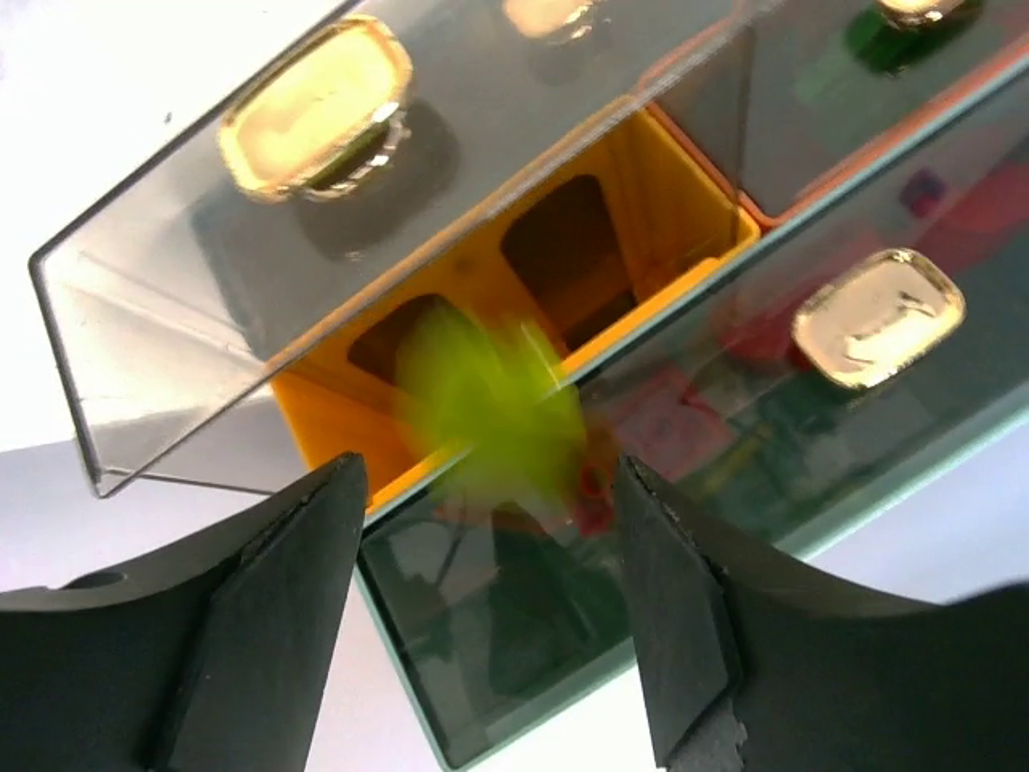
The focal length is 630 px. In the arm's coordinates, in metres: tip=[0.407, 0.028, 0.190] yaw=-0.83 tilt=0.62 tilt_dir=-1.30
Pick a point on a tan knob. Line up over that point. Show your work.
Tan knob: at (314, 105)
Where the gripper would land: (217, 35)
Offset right in the picture ≈ 0.000 m
Offset up in the picture ≈ 0.061 m (measured in the arm's xy plane; from this camera angle, the point appears below the landing spot)
Picture right, in the arm's axes = (cos(yaw), sin(yaw)) = (cos(-0.83), sin(-0.83)) = (0.675, -0.738)
Picture up, in the arm's axes = (-sin(yaw), cos(yaw)) = (0.738, 0.675)
Move = offset right × picture right + offset up × picture up = 0.000 × (0.675, -0.738) + 0.061 × (0.738, 0.675) = (0.045, 0.041) m
Goal = tip + move = (0.407, 0.028) + (0.045, 0.041) = (0.452, 0.069) m
Length of the move = √(0.045² + 0.041²) = 0.061 m
Lined up already (within 0.02 m)? 0.061 ≥ 0.02, so no
